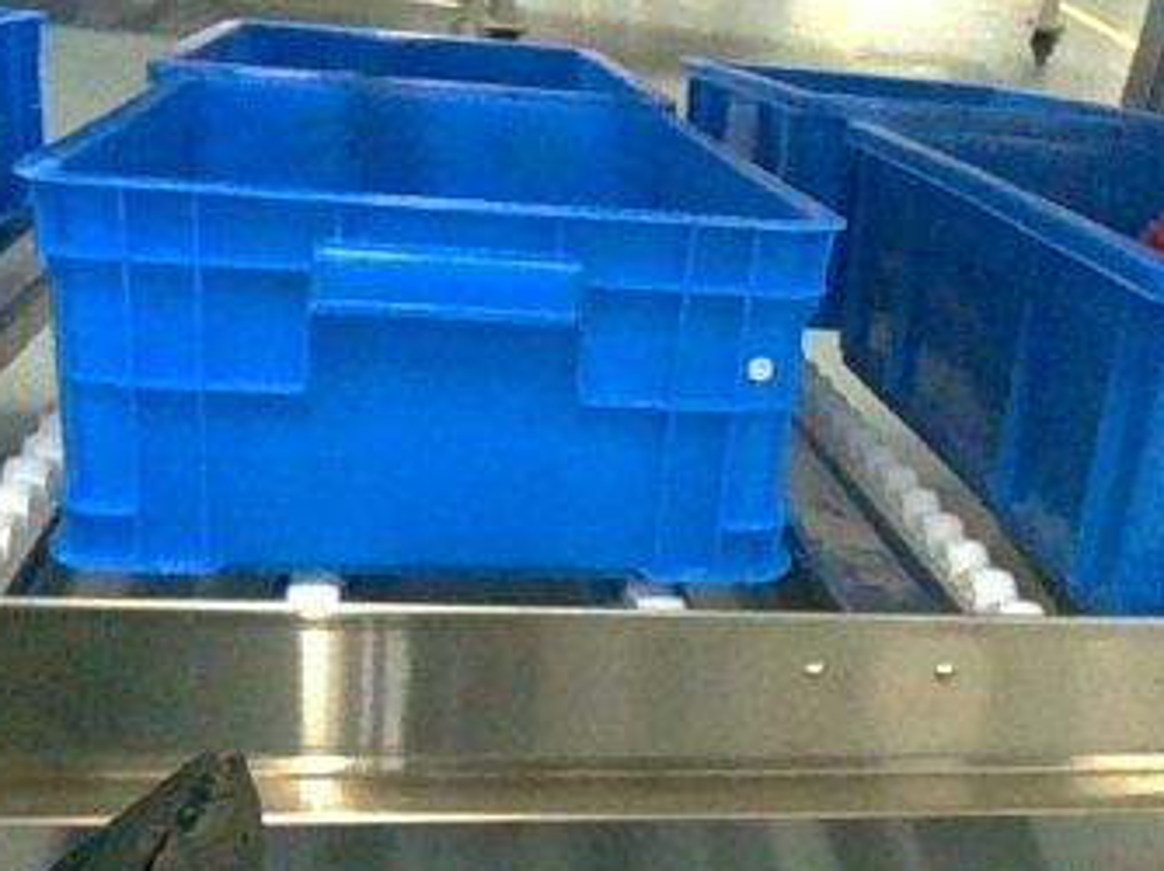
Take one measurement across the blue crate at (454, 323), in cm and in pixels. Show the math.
Real size ≈ 29.5 cm
Opposite edges: (54, 316), (800, 330)
Size in the image = √((800 - 54)² + (330 - 316)²) = 746 px
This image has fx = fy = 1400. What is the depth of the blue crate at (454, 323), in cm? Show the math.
Distance = focal length × real size / size in the image = 1400 × 29.5 / 746 = 55.4 cm
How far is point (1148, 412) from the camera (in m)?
0.597
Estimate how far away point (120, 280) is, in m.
0.524
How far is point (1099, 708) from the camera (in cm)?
62.3
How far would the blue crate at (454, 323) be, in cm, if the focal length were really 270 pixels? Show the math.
Distance = focal length × real size / size in the image = 270 × 29.5 / 746 = 10.7 cm
